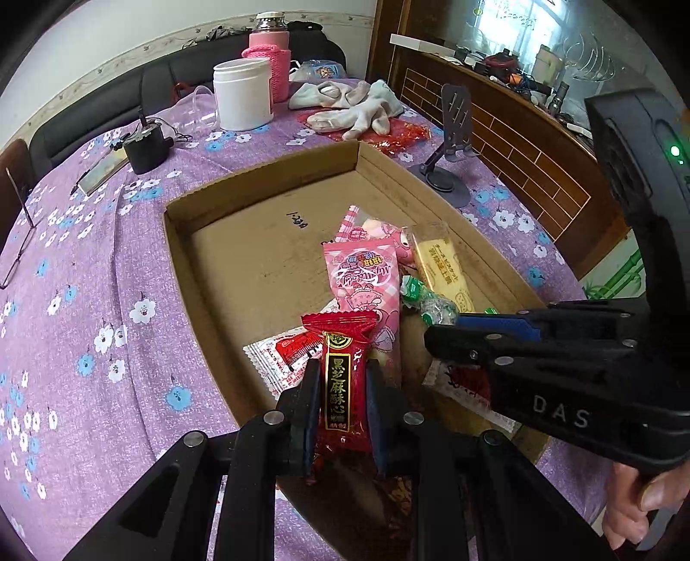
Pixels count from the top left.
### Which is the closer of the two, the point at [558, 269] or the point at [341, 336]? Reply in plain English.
The point at [341, 336], it seems.

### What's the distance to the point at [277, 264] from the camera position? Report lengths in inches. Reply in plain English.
It's roughly 7.8in from the lens.

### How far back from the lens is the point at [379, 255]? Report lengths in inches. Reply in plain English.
Approximately 5.9in.

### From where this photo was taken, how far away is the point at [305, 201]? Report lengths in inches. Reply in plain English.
Close to 9.3in.

